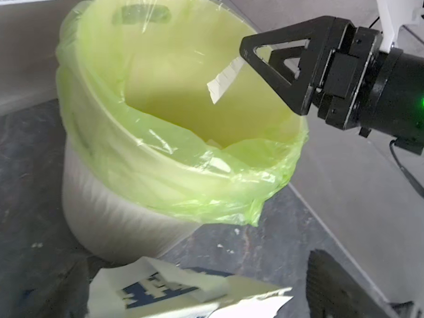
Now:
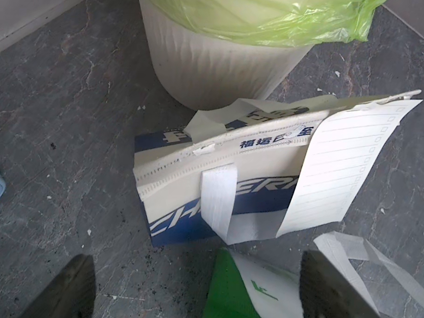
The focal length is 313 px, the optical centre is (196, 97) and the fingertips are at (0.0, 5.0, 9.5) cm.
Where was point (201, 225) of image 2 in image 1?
out of view
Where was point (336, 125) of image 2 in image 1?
[223, 317]
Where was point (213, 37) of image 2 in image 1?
[130, 201]
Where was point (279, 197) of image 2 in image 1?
out of view
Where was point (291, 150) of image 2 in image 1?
out of view
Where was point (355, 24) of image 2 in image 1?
[249, 212]
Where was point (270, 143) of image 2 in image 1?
out of view
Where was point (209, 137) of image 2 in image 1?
out of view
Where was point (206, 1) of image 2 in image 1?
[130, 175]
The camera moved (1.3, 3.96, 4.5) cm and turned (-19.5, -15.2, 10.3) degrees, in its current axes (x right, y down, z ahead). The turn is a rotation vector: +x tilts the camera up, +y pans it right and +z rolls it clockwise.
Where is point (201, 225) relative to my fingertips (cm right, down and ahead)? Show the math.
In image 1: out of view, so can't triangulate
Depth by eye ≈ 28.5 cm
Right of the camera ≈ 0.4 cm
Down from the camera ≈ 10.9 cm
From the fingertips = (right, down, depth) − fingertips = (0.4, 10.9, 28.5) − (0.0, 5.0, 9.5) = (0.4, 5.9, 19.0) cm
Between the fingers? no
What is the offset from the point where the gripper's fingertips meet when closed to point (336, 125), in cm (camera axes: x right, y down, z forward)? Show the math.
In image 1: (223, 317)
Lens distortion: small, but non-square pixels can throw off triangulation
Depth by eye ≈ 20.7 cm
Right of the camera = (x − centre x) × depth / focal length = (336 − 196) × 20.7 / 313 = 9.3 cm
Down from the camera = (y − centre y) × depth / focal length = (125 − 97) × 20.7 / 313 = 1.9 cm
From the fingertips = (right, down, depth) − fingertips = (9.3, 1.9, 20.7) − (0.0, 5.0, 9.5) = (9.3, -3.1, 11.2) cm
Between the fingers? no
